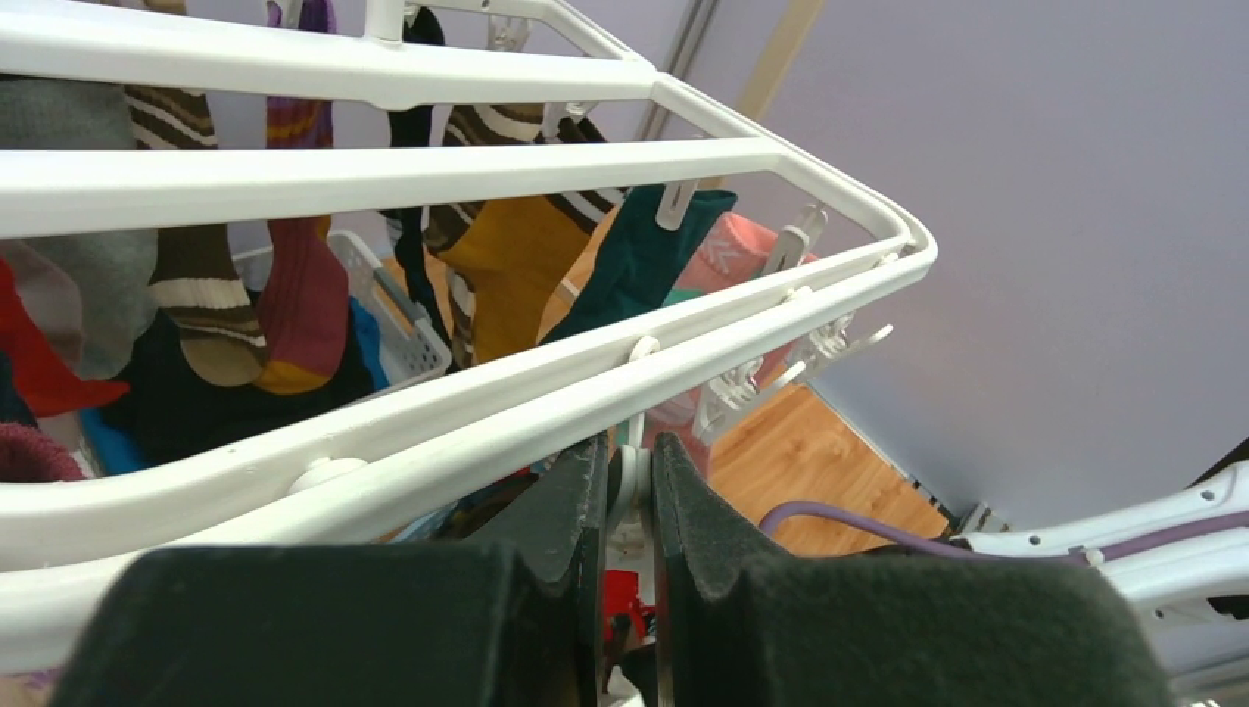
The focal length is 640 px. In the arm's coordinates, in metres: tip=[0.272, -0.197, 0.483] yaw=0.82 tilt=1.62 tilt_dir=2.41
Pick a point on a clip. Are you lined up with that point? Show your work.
Clip: at (626, 466)
Where the gripper would land if it went straight down: (632, 439)
Error right in the image ≈ -0.005 m
Error up in the image ≈ -0.018 m
Image right, in the arm's axes = (cos(yaw), sin(yaw)) = (cos(0.82), sin(0.82)) = (0.682, 0.731)
Image up, in the arm's axes = (-sin(yaw), cos(yaw)) = (-0.731, 0.682)
Move = error right * image right + error up * image up = -0.005 * (0.682, 0.731) + (-0.018) * (-0.731, 0.682) = (0.010, -0.016) m
Target = tip + move = (0.272, -0.197) + (0.010, -0.016) = (0.282, -0.213) m
Length of the move = sqrt(0.010^2 + (-0.016)^2) = 0.019 m
Lined up (within 0.02 m)? 0.019 < 0.02, so yes
